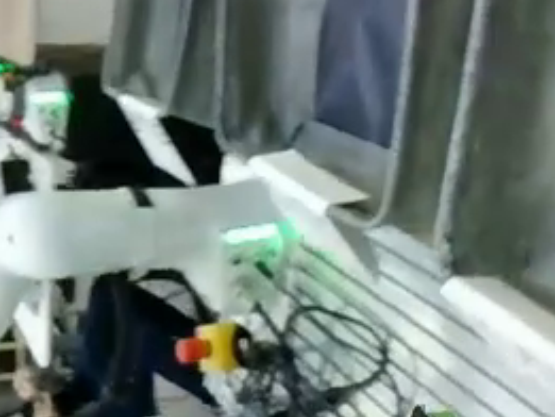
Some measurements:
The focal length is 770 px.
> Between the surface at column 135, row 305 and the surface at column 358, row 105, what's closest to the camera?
The surface at column 358, row 105.
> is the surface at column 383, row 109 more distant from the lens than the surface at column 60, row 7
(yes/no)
No.
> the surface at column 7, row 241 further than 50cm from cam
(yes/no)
Yes.
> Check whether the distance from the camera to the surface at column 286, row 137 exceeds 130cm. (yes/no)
No.
